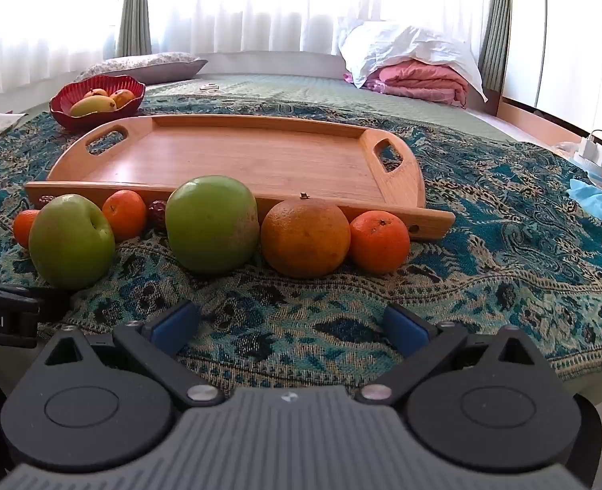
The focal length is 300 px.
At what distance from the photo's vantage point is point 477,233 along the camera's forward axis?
0.213 meters

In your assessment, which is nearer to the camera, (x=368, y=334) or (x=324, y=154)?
(x=368, y=334)

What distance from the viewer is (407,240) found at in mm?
172

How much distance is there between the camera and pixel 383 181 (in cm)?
27.0

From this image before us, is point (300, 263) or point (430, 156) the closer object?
point (300, 263)

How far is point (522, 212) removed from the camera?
288mm

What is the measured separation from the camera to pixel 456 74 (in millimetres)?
1128

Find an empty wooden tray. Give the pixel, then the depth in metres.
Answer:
[230,160], 0.292 metres

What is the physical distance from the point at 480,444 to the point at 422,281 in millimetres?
144

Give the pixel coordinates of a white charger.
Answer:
(592, 150)

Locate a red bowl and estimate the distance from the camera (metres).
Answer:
[65, 108], 0.424 metres

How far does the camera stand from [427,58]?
1.134 metres

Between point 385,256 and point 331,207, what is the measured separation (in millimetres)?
43

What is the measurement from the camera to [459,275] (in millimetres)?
180

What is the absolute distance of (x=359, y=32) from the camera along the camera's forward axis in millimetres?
1254

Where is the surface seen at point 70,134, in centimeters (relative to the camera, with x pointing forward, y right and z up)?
(40.9, -43.3, 20.5)

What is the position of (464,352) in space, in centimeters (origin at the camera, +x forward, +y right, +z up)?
(7.6, 4.9, -3.2)

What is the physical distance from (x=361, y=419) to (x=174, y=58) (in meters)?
1.561

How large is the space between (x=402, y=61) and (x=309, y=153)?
122.5 cm

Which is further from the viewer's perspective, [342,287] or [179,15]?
[179,15]
